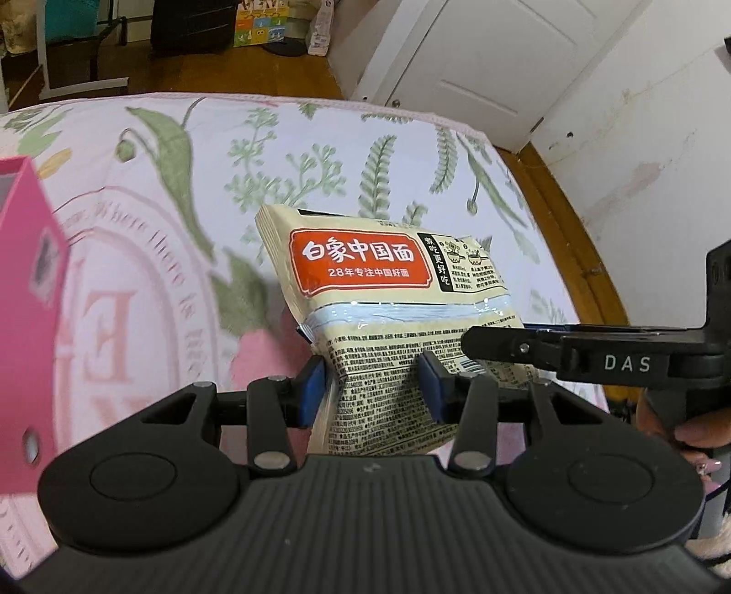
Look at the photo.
> delta depth the flowered bedspread seen at column 137, row 229 vs the point at column 359, row 486? Measure in centimetres. A rough figure will do.
19 cm
> How far is it from the point at column 320, row 41 over to the point at column 324, row 58? Measure in centimetres. A rough figure will do.
9 cm
> Please report the distance between the lens and the white door seen at column 480, row 69. Measure in centimetres. A rough figure will do.
115 cm
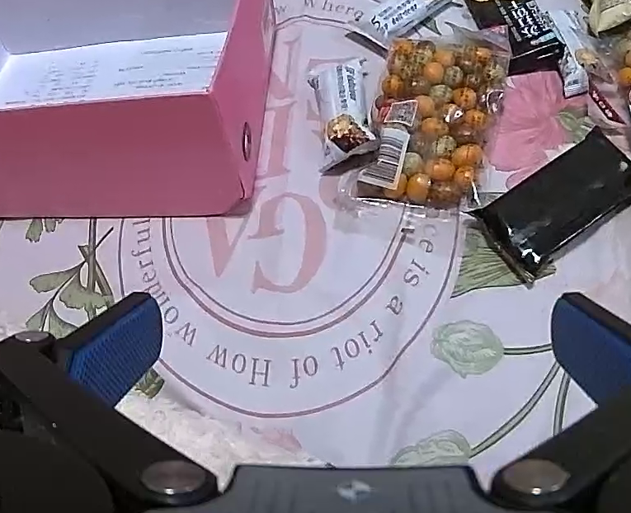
> How far is it from the plain black packet seen at column 558, row 203 over to the empty pink box seen at column 71, row 149? Measure in centimetres. A rough figure will do.
31 cm
> Please report the distance between the lens and the empty pink box seen at column 71, row 149. Measure in centimetres. A rough figure will do.
36 cm
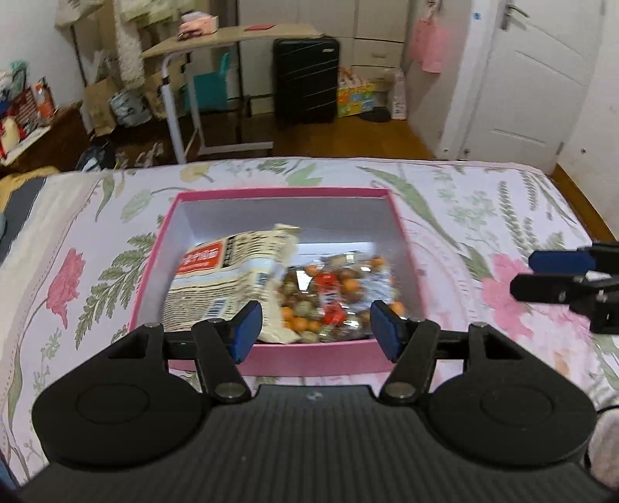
> How far is it from the black suitcase seen at column 306, row 77 over to the pink box seen at column 310, row 358? Measure in centimetres. A rough figure will do.
150 cm
> Please report the distance between the lens and the bed seen at column 484, row 201. Measure in centimetres. A rough figure will do.
52 cm
